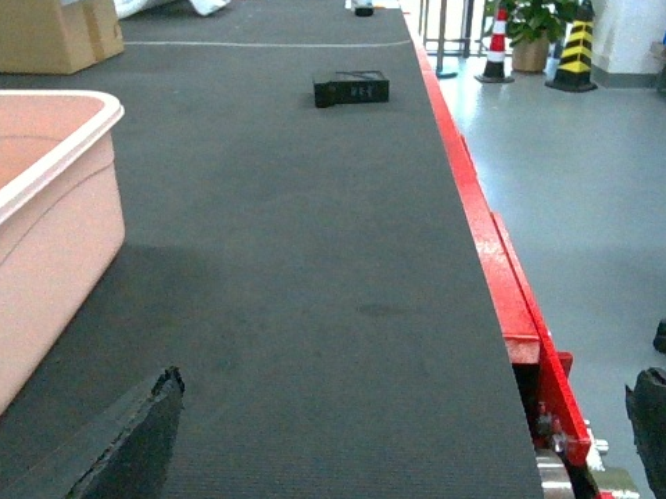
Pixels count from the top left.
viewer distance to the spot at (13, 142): 53 cm
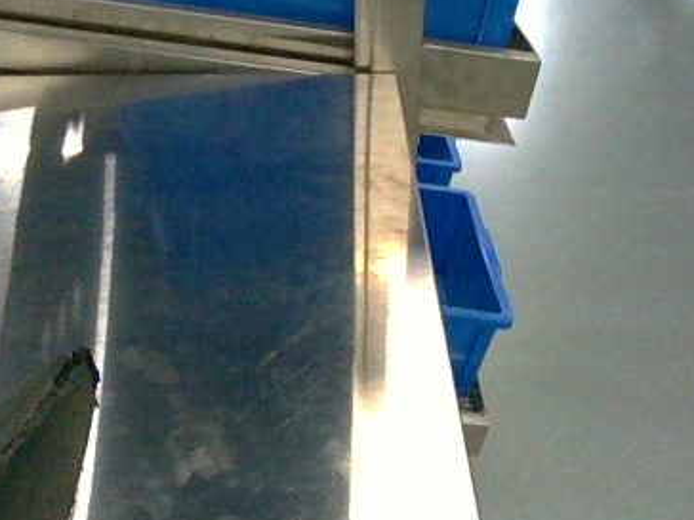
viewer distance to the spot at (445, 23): 79 cm
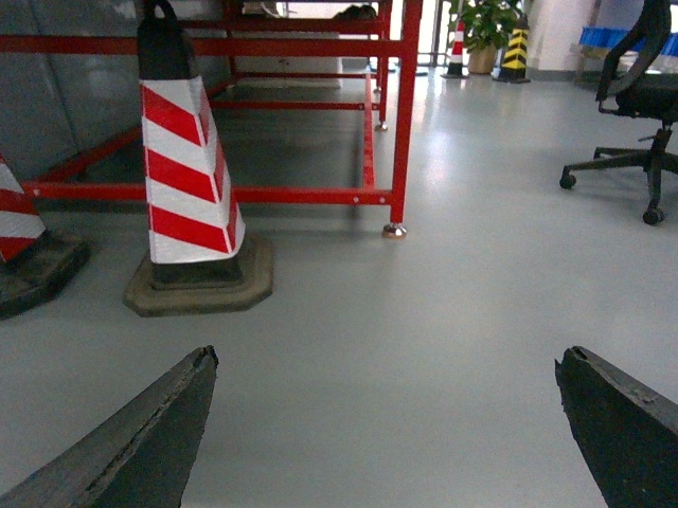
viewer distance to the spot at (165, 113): 90 cm
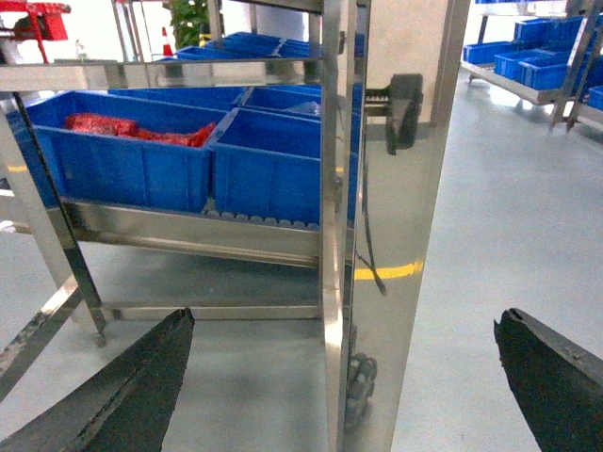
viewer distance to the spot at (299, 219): 94 cm
